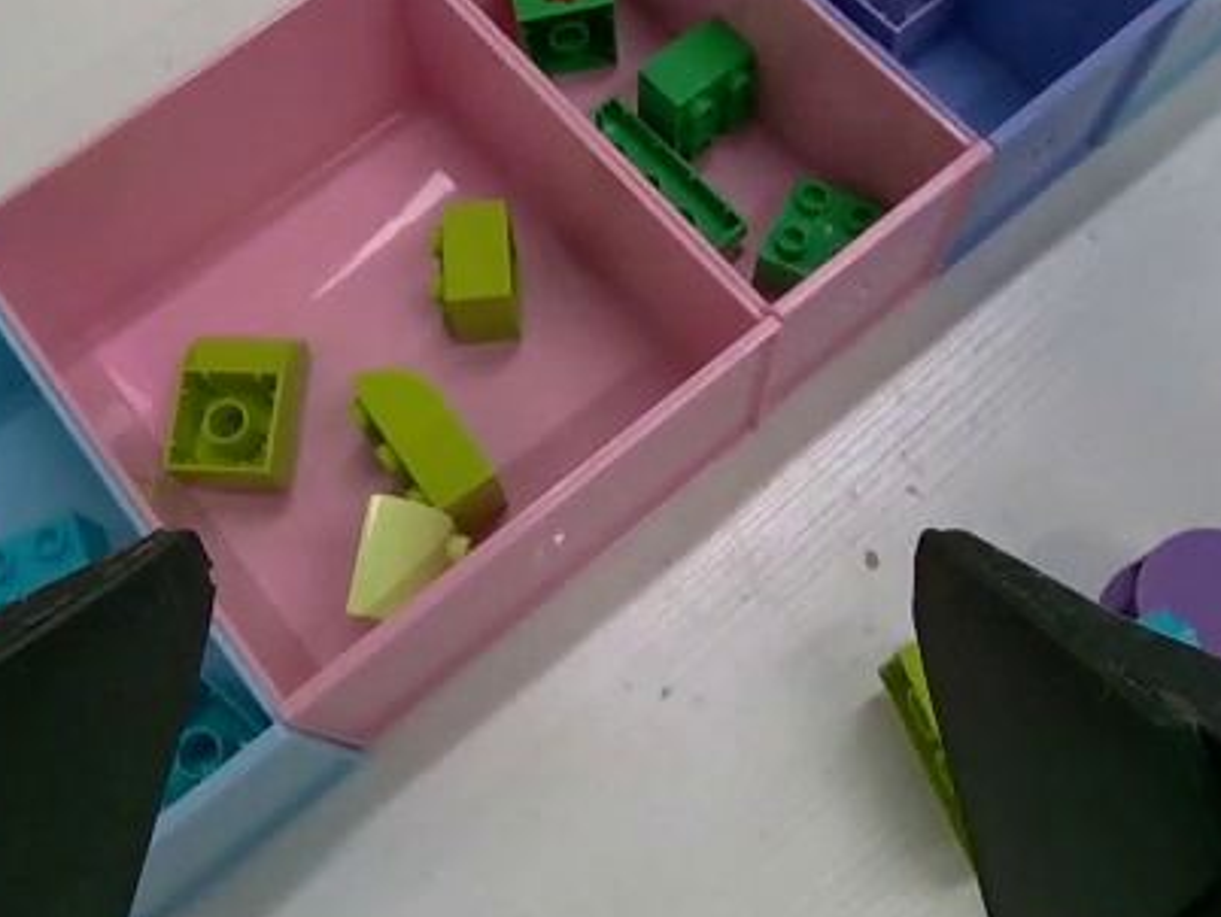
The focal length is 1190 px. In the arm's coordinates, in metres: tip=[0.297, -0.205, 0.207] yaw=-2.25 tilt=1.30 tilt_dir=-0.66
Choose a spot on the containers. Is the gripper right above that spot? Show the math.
Containers: pixel (533, 575)
Spot straight below the gripper: (626, 767)
Gap right in the image ≈ -0.022 m
Gap up in the image ≈ 0.045 m
Image right, in the arm's axes = (cos(yaw), sin(yaw)) = (cos(-2.25), sin(-2.25)) = (-0.628, -0.778)
Image up, in the arm's axes = (-sin(yaw), cos(yaw)) = (0.778, -0.628)
Move = gap right × image right + gap up × image up = -0.022 × (-0.628, -0.778) + 0.045 × (0.778, -0.628) = (0.049, -0.011) m
Goal = tip + move = (0.297, -0.205) + (0.049, -0.011) = (0.346, -0.216) m
Length of the move = √(0.049² + (-0.011)²) = 0.050 m
Lined up (within 0.02 m)? 0.050 ≥ 0.02, so no
